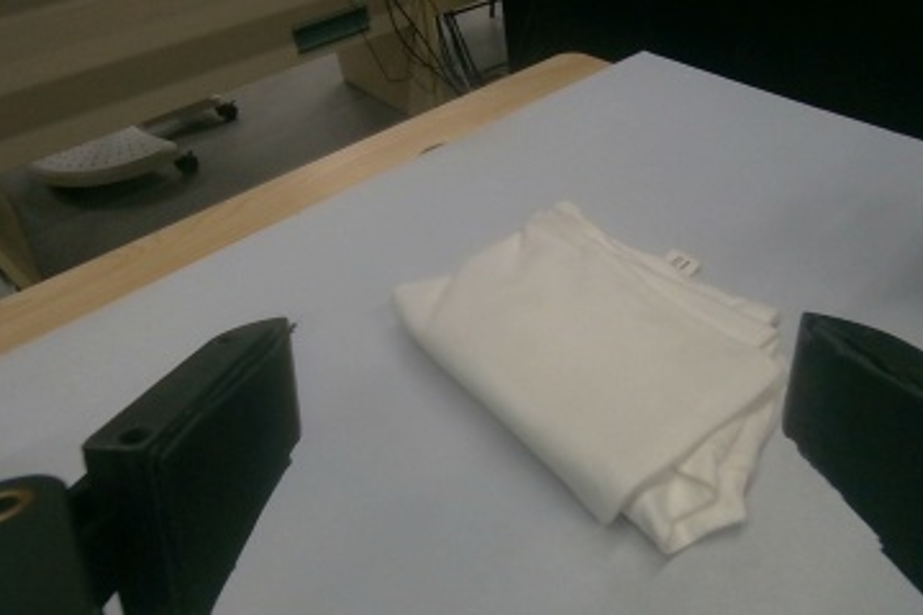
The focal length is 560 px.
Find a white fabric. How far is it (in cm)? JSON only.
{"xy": [616, 360], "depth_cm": 27.0}
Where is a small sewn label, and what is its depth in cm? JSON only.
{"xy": [685, 262], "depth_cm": 34.7}
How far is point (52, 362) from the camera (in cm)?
32.9
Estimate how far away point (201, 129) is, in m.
1.84
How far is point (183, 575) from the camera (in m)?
0.06
